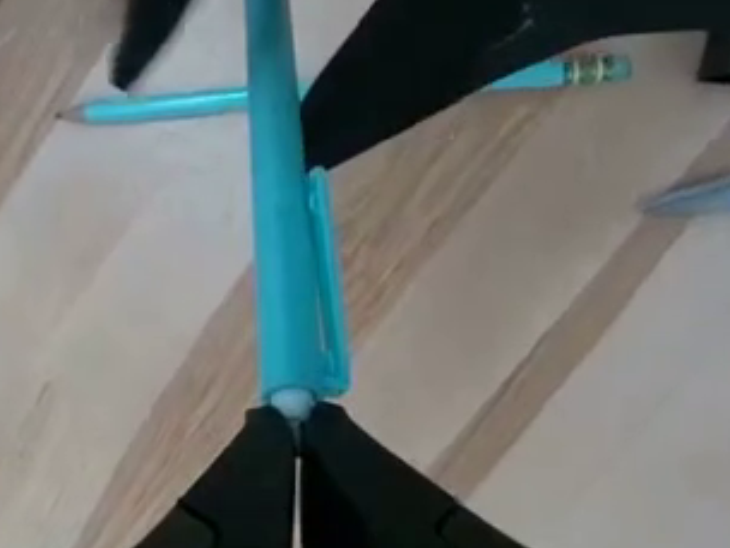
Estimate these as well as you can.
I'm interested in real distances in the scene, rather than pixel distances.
point x=654, y=198 ↔ point x=366, y=61 distance: 151 millimeters.
viewer distance to point x=318, y=424: 97 millimeters.
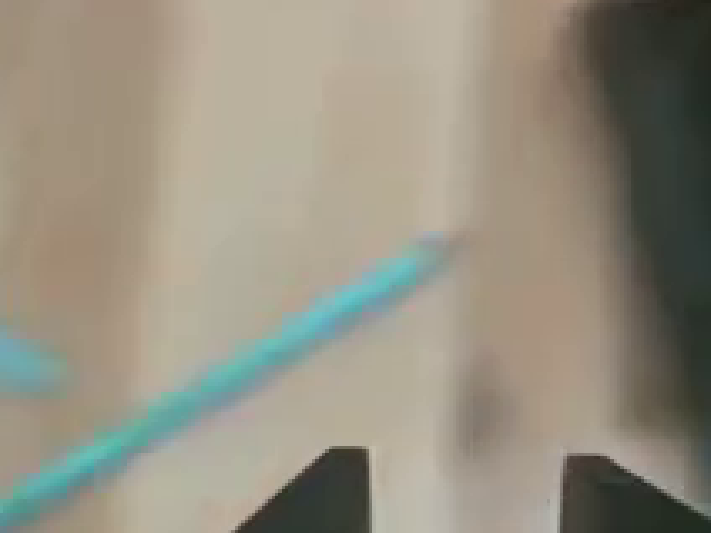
point x=179, y=186 ↔ point x=471, y=58 distance: 95 millimeters.
viewer distance to point x=377, y=430: 292 millimeters.
